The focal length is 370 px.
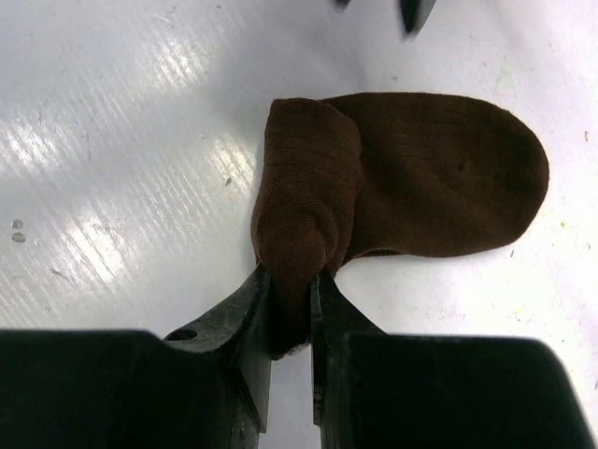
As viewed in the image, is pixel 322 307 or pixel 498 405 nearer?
pixel 498 405

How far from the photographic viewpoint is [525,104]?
20.3 centimetres

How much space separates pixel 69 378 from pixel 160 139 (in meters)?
0.141

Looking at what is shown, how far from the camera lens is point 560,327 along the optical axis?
0.661ft

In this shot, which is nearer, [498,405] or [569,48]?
[498,405]

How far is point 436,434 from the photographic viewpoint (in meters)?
0.029

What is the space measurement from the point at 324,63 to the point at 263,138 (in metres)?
0.049

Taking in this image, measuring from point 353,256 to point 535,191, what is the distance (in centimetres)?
9.7

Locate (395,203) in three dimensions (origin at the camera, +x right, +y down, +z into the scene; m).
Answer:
(0.042, -0.009, 0.172)

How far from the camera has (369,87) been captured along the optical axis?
0.594ft

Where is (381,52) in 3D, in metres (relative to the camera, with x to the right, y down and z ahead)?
(0.038, -0.085, 0.184)

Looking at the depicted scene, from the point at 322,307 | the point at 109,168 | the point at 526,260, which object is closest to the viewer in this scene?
the point at 322,307

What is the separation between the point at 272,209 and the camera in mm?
136

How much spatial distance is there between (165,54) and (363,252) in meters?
0.123

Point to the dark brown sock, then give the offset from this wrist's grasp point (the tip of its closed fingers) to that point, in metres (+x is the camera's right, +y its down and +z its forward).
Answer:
[439,187], offset (0.068, -0.035, 0.025)

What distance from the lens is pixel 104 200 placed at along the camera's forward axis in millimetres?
150

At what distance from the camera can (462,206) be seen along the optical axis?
17.6 centimetres

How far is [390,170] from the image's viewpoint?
170mm
